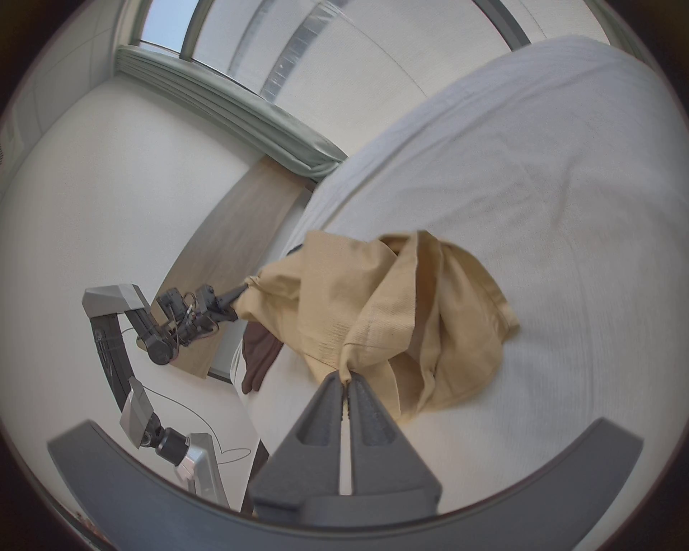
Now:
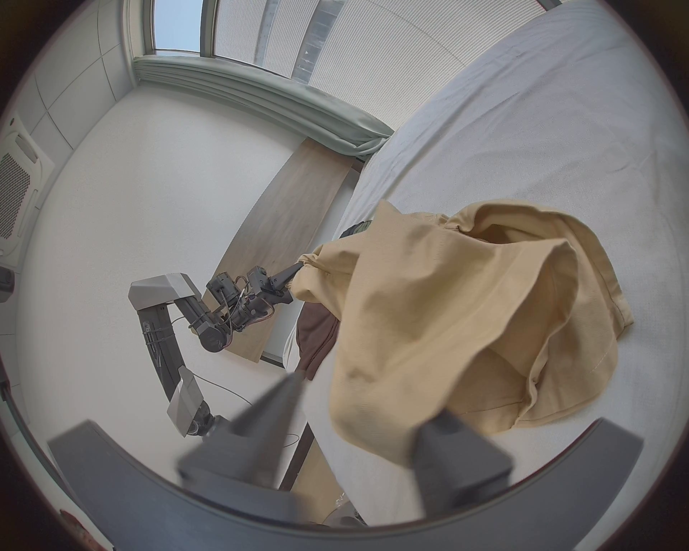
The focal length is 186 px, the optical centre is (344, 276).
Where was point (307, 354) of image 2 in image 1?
[253, 366]
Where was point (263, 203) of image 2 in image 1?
[215, 217]
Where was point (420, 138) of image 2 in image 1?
[366, 168]
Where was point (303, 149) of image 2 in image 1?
[260, 165]
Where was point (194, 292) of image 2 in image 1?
[144, 304]
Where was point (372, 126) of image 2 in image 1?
[328, 150]
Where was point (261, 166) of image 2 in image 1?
[217, 178]
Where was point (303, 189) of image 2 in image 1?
[255, 205]
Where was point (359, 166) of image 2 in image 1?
[312, 187]
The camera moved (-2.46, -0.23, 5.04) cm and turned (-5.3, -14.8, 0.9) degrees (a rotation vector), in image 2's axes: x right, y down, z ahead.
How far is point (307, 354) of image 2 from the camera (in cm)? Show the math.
Same point in image 1: (253, 366)
Lens distortion: too large to triangulate
Estimated depth ≈ 49.8 cm
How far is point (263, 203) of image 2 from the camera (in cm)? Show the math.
Same point in image 1: (215, 217)
Lens distortion: too large to triangulate
Estimated depth ≈ 97.4 cm
